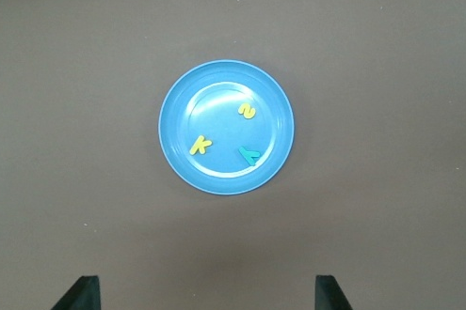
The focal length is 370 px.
Relative move from jaws to the blue plate seen at (x=225, y=128)? Answer in a sentence.
In gripper coordinates, the offset from the fingertips to the blue plate seen at (x=225, y=128) is 0.0 centimeters right, 5.5 centimeters up and 39.0 centimeters forward.
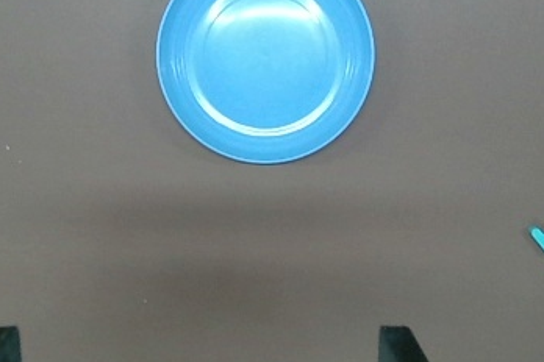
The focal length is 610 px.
Relative move from jaws to the blue plate seen at (x=263, y=35)? Answer in a sentence.
In gripper coordinates, the offset from the fingertips to the blue plate seen at (x=263, y=35) is 3.2 centimeters right, 9.8 centimeters up and 40.9 centimeters forward.
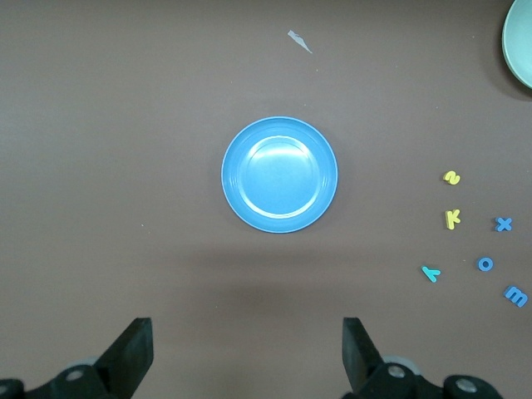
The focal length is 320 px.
Relative move from jaws to the blue plate seen at (x=279, y=169)? Answer in a sentence.
In gripper coordinates, the offset from the fingertips to the blue plate seen at (x=279, y=169) is 2.9 centimeters right, 8.5 centimeters up and 40.6 centimeters forward.
